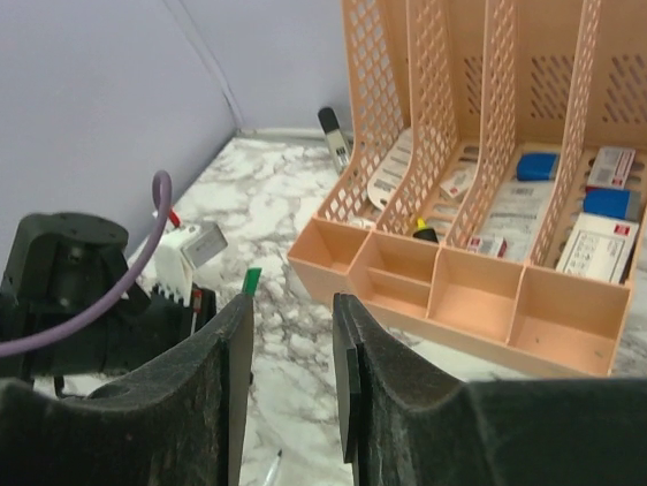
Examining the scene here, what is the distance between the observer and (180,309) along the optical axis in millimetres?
386

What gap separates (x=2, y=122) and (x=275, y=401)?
0.51m

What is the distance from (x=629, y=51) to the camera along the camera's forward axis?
1.551 ft

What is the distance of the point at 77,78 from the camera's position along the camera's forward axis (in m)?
0.66

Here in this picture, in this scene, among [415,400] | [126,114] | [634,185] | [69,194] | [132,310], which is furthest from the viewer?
[126,114]

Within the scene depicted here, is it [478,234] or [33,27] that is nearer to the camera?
[478,234]

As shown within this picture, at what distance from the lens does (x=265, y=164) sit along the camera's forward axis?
2.631 feet

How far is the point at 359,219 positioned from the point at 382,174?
0.255 feet

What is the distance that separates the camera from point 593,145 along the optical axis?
1.873 feet

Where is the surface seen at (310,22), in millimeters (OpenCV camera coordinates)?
(-19, -316, 648)

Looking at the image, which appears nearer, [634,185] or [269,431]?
[269,431]

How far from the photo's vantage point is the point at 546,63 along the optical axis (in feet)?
1.71

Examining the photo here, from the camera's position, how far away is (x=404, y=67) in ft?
2.04

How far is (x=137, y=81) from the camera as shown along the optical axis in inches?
28.97

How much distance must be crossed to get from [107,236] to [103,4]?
1.715ft

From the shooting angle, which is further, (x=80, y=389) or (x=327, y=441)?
(x=80, y=389)

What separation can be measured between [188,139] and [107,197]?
0.19 metres

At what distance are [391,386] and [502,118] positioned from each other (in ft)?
1.72

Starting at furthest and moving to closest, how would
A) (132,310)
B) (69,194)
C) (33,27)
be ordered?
(69,194), (33,27), (132,310)

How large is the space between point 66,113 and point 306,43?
372 millimetres

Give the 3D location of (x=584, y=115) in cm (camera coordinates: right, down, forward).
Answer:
(28.7, -14.0, 50.1)

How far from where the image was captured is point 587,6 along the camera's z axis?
15.04 inches

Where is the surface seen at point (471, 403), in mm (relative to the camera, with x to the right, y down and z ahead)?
(13, 14, 39)
